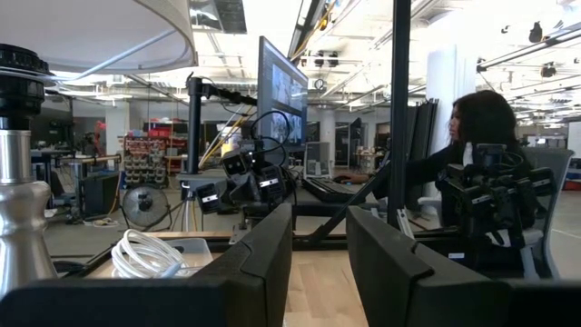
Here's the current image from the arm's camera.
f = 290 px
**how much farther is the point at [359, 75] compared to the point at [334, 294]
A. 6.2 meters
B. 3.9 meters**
B

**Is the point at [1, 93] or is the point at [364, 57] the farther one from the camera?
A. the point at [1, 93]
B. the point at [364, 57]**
B

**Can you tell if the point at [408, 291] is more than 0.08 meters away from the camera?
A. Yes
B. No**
B

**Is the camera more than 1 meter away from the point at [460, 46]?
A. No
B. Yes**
B

